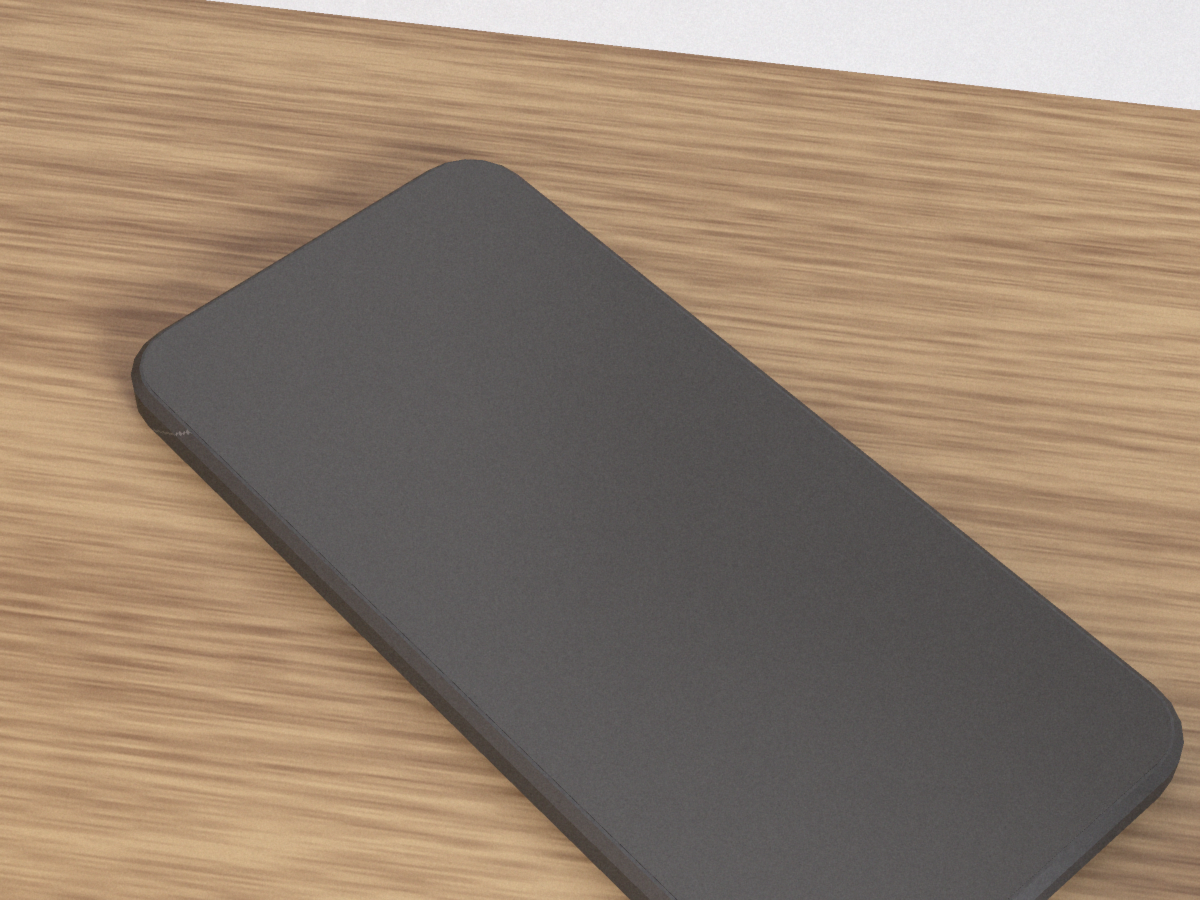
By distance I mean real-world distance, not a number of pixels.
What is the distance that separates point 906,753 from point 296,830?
0.276 feet

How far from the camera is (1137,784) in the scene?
1.040 ft

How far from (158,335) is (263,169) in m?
0.048

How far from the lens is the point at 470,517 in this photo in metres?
0.343

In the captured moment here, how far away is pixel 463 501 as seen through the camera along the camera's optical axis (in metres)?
0.345

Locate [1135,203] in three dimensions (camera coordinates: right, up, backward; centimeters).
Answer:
(9.2, 4.2, -39.9)

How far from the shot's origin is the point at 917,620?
33.3 centimetres

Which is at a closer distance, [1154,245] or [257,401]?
[257,401]

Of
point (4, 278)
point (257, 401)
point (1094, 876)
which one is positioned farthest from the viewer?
point (4, 278)

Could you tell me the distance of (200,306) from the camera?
1.244 feet

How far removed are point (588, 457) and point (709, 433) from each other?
0.019 m

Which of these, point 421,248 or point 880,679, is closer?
point 880,679

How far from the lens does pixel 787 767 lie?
1.041ft

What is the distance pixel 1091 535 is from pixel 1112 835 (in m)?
0.054

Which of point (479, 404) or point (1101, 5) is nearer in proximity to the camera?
point (479, 404)

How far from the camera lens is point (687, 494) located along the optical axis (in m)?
0.347

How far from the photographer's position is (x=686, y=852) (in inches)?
12.16

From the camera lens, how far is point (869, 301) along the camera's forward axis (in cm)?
38.3

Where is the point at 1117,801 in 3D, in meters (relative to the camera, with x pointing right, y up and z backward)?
(0.070, -0.048, -0.315)

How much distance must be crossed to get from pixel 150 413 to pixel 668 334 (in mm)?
81

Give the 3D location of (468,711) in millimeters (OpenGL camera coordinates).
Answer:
(-18, -36, -323)

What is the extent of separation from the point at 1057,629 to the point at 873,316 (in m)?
0.071

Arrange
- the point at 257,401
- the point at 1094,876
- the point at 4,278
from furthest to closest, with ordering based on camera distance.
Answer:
1. the point at 4,278
2. the point at 257,401
3. the point at 1094,876
